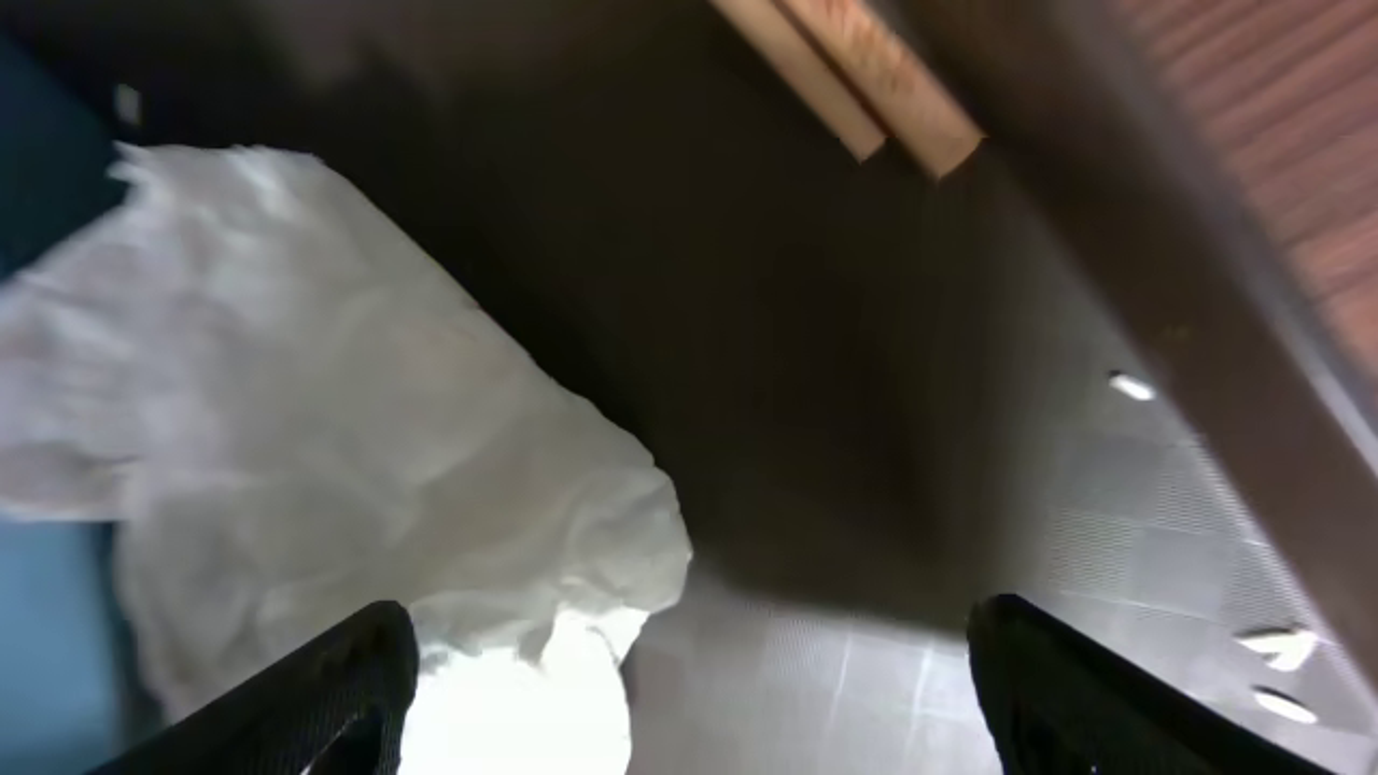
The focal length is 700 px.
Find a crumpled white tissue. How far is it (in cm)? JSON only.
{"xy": [326, 433], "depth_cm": 8.5}
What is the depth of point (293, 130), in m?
0.112
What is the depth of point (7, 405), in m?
0.068
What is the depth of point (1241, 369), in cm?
9.2
